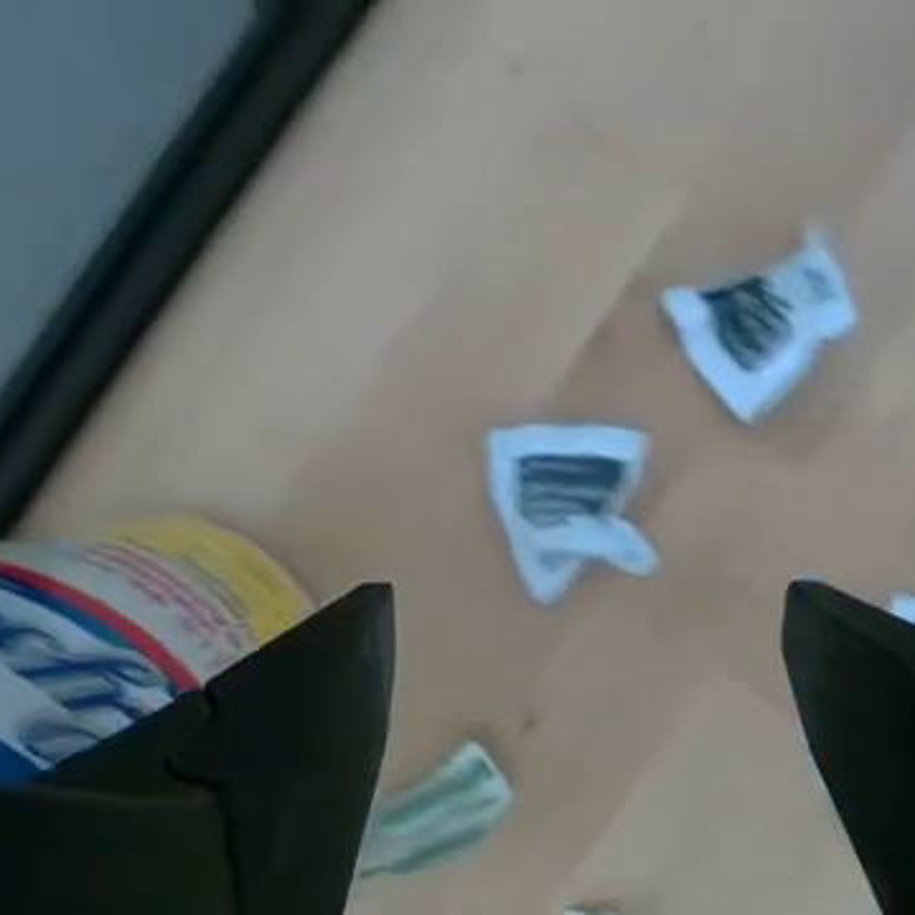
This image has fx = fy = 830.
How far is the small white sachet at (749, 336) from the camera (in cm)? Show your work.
True size ≈ 5.2 cm
Opposite edges: (693, 363), (847, 291)
Apparent size = √((847 - 693)² + (363 - 291)²) = 170 px
Distance = focal length × true size / apparent size = 830 × 5.2 / 170 = 25.4 cm
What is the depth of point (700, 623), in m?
0.25
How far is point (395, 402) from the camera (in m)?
0.25
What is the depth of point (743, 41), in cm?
24.8
